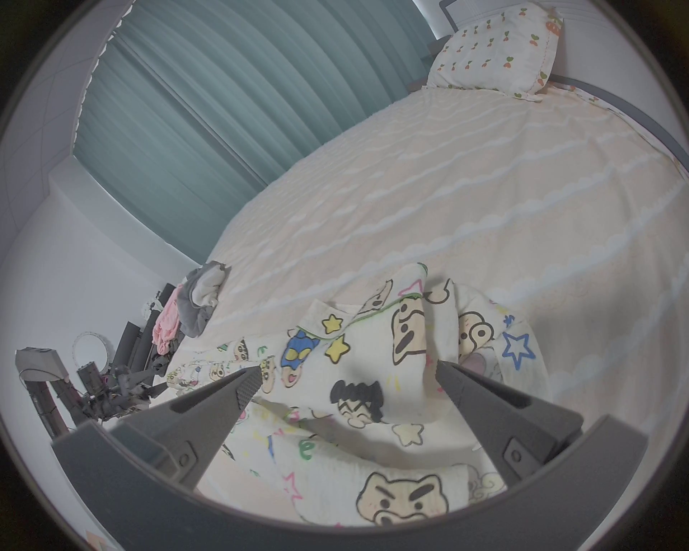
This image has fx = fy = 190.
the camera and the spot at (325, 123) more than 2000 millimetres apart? no
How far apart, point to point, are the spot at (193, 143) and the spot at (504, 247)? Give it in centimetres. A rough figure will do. around 197 centimetres
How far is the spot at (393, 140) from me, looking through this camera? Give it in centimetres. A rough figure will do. around 39 centimetres
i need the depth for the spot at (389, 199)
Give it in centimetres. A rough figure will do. around 27 centimetres
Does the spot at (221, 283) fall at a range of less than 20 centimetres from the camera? no
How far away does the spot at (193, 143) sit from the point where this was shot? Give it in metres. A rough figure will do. around 1.06 metres
